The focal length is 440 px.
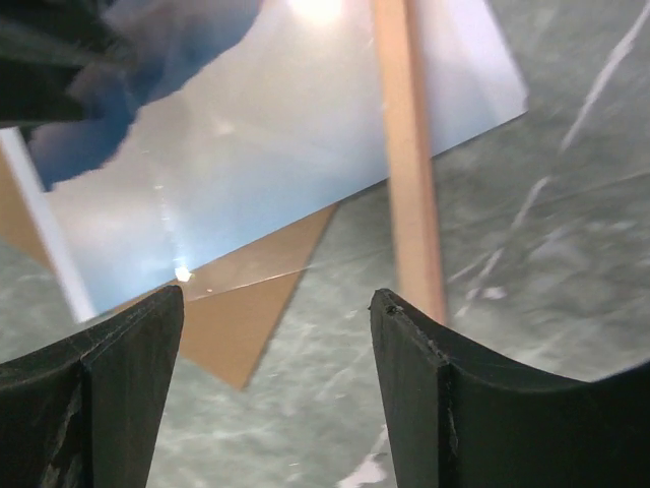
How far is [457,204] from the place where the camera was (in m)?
0.234

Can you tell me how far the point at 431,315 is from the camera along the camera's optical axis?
231 millimetres

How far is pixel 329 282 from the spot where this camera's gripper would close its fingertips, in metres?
0.105

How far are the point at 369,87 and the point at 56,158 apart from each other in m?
0.205

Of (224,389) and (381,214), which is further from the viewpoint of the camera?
(224,389)

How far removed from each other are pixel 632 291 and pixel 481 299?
6.8 cm

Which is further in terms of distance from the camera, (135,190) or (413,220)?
(135,190)

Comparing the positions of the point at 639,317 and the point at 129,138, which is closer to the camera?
the point at 639,317

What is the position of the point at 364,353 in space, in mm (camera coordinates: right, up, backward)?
(22, -62, -251)

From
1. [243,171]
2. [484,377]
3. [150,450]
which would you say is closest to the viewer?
[484,377]

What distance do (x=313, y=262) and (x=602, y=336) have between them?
15.0 centimetres

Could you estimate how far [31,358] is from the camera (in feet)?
0.269

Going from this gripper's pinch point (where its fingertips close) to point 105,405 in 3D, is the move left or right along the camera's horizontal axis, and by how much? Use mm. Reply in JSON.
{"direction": "left", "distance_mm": 28}

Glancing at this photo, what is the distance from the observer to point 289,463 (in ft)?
0.877

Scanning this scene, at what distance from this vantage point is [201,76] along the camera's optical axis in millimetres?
251

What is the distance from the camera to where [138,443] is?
0.105 m

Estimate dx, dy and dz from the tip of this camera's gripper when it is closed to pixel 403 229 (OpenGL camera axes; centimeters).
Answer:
(5.6, 2.5, -7.8)

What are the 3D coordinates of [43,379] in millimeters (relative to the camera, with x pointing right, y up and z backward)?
(-46, -22, -69)

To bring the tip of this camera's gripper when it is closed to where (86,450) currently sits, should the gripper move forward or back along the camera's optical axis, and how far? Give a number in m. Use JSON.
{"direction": "back", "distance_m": 0.070}

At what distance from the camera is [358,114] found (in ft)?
0.775

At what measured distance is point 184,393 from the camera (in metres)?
0.278

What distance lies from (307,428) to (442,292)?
11.4 cm

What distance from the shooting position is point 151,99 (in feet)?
0.846

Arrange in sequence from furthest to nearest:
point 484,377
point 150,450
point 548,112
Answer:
point 548,112, point 150,450, point 484,377

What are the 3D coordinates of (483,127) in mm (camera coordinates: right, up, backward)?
(79, 58, -226)

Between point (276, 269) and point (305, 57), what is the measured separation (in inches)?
4.67

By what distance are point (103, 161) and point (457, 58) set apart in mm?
215
